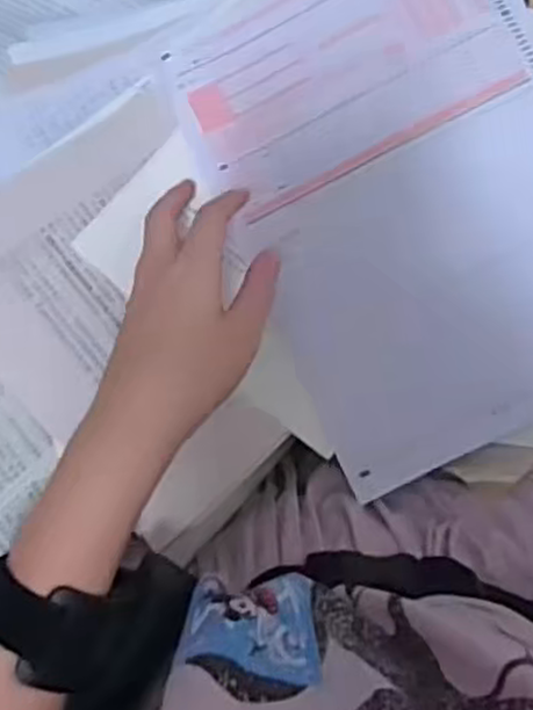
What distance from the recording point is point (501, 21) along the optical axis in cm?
43.1

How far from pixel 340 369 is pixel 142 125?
7.32 inches

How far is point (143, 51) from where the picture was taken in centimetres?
47.8

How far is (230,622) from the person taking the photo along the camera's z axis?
1.057ft

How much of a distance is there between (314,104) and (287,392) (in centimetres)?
16.7

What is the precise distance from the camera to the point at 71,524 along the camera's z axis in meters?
0.350

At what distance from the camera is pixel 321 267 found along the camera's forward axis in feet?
1.523

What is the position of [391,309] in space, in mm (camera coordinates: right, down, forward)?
(72, -28, 470)

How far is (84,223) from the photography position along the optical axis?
45.0 cm

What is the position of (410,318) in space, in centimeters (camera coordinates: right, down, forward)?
(8.3, -2.3, 47.1)

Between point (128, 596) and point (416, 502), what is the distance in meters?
0.169

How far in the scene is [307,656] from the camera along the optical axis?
0.332m

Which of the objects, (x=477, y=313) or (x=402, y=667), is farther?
(x=477, y=313)

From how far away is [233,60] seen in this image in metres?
0.471

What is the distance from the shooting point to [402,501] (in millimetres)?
476

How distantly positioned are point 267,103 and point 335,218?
8.2 centimetres

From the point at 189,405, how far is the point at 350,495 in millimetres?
149

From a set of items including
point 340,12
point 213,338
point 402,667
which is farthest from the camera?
point 340,12

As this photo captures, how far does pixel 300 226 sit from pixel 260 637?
22.0cm

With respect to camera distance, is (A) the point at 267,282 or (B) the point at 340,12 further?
(B) the point at 340,12

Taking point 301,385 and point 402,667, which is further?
point 301,385

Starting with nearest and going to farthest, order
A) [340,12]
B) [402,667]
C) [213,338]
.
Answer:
[402,667] → [213,338] → [340,12]

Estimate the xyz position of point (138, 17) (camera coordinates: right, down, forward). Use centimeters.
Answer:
(-8.2, -21.5, 48.6)
